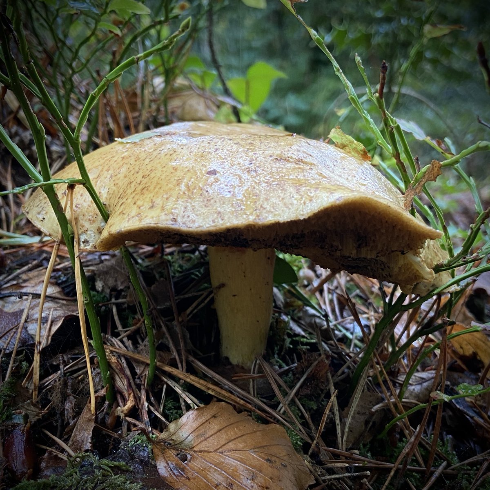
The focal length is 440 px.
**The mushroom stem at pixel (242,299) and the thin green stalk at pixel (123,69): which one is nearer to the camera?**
the thin green stalk

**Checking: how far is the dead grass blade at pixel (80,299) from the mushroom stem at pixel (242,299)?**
0.051 m

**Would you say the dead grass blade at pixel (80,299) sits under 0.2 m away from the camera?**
yes

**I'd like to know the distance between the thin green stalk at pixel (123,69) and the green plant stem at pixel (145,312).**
0.060 m

